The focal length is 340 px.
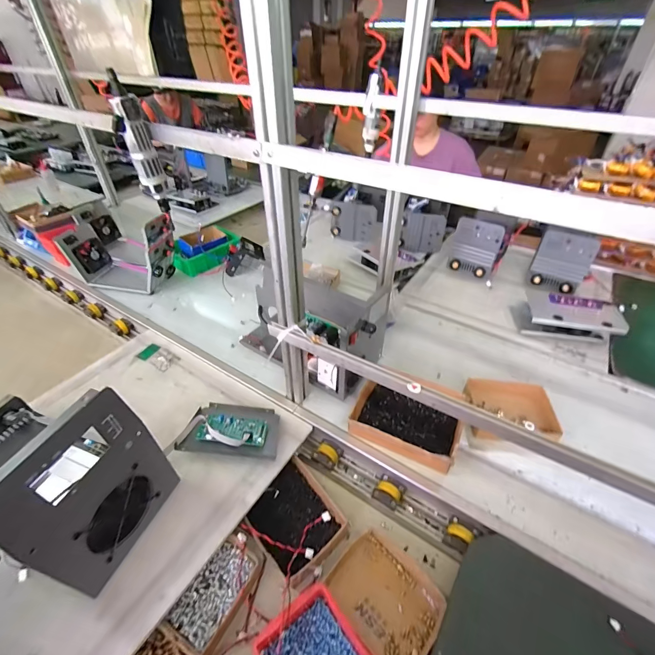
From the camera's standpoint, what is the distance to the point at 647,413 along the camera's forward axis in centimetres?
81.4

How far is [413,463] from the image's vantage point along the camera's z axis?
27.61 inches

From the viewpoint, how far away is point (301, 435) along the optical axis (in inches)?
29.79

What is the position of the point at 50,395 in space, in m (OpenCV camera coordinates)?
(-0.683, 0.168, 0.849)

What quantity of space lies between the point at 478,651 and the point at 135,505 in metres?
0.567

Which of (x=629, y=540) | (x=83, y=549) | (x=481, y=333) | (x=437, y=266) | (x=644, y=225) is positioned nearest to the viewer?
(x=644, y=225)

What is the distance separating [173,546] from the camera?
1.958ft

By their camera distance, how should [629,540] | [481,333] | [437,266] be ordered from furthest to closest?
1. [437,266]
2. [481,333]
3. [629,540]

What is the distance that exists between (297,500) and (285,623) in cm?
20.7

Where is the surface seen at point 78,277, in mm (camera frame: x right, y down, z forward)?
(-881, -178, 1217)

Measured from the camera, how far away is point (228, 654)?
0.548 m

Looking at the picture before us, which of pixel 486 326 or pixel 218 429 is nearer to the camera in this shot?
pixel 218 429

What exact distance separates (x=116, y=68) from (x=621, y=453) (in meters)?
1.875

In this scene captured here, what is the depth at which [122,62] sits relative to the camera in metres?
1.231

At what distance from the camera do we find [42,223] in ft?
4.182

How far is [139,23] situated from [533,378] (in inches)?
64.03

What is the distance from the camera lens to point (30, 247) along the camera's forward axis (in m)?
1.376

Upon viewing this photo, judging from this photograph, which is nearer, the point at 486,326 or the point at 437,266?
the point at 486,326

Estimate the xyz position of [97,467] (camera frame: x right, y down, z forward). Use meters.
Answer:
(-0.323, 0.196, 0.482)

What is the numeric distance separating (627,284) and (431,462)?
1190 mm

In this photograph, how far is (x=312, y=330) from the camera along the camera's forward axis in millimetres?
810

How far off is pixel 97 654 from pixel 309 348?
1.782ft

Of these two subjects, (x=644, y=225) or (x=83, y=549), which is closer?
(x=644, y=225)
